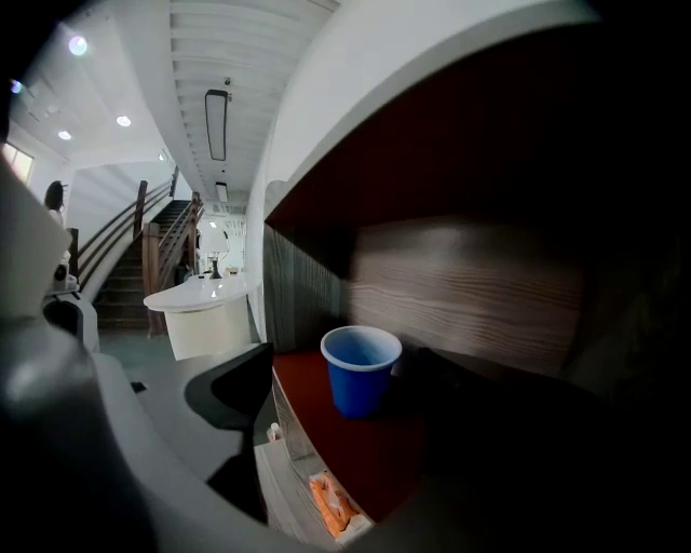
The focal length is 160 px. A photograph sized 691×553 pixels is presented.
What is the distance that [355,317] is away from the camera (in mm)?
268

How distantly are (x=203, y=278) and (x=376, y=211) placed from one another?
142.3 centimetres

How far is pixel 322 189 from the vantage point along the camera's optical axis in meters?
0.10

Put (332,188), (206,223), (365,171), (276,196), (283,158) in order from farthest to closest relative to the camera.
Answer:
(206,223), (283,158), (276,196), (332,188), (365,171)

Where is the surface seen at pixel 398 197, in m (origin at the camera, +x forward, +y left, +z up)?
(0.114, -0.041, 0.057)

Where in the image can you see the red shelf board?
(355, 454)

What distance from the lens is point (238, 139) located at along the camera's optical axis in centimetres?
170.5

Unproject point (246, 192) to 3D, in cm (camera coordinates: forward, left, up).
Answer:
(353.2, 249.8, 201.4)

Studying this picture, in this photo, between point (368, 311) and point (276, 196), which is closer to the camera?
point (276, 196)

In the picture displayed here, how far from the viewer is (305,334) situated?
263mm

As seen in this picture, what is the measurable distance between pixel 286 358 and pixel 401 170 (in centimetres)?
27.3

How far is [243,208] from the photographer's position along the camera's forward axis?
13.693ft

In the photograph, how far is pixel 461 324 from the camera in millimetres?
133

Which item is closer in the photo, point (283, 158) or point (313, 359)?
point (313, 359)

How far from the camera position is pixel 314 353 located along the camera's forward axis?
0.25 meters

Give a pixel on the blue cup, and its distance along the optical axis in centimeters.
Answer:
(360, 381), 11.9 centimeters

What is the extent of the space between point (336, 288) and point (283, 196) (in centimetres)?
19.9

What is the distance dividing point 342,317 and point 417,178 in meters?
0.26

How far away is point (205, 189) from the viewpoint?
9.825 ft
